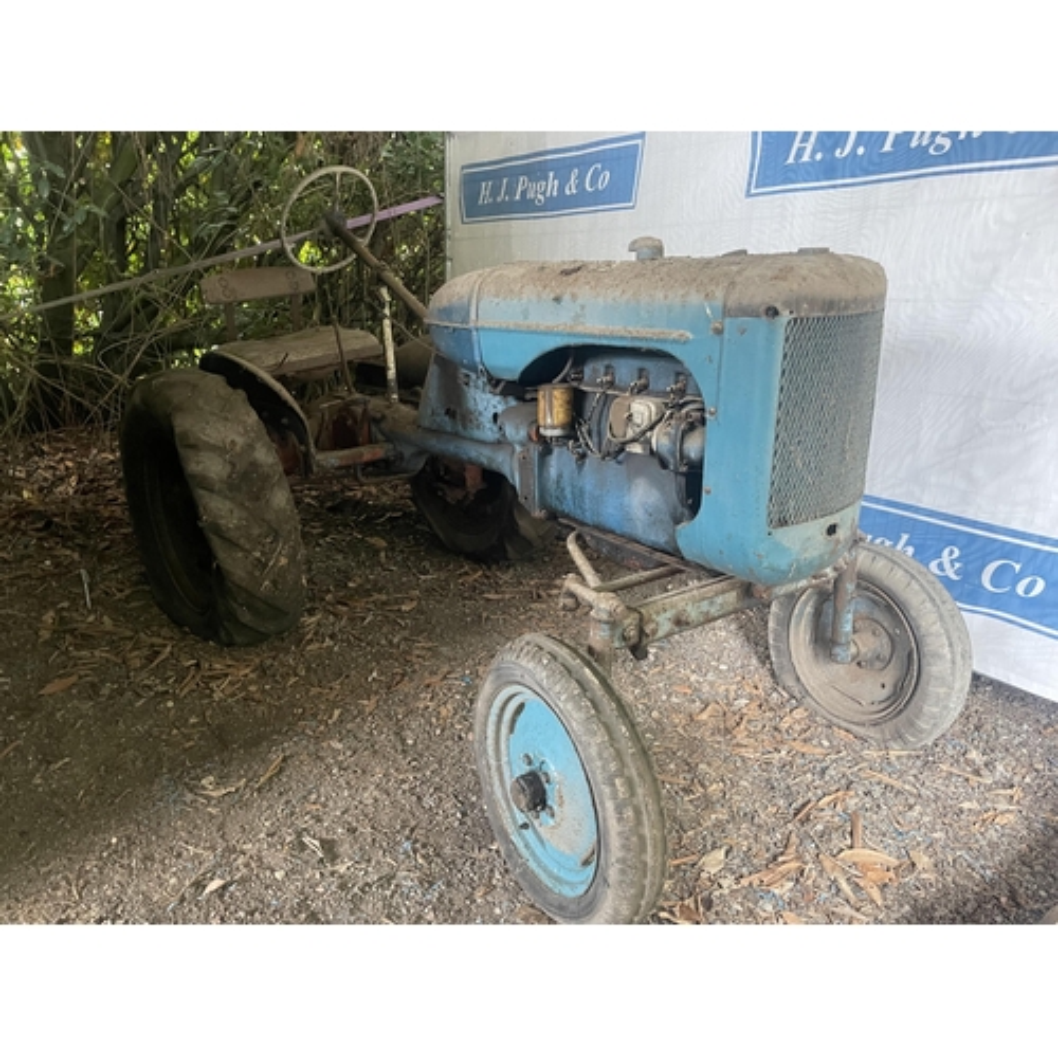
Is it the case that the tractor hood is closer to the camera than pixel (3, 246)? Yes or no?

Yes.

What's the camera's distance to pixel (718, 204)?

Roughly 388 centimeters.

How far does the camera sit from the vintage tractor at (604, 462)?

Roughly 293 centimeters.

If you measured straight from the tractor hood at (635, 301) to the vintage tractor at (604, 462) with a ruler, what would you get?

Roughly 44 centimeters.

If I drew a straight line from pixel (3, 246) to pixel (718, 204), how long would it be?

Roughly 234 centimeters.

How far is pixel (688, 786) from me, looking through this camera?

Roughly 297 centimeters.

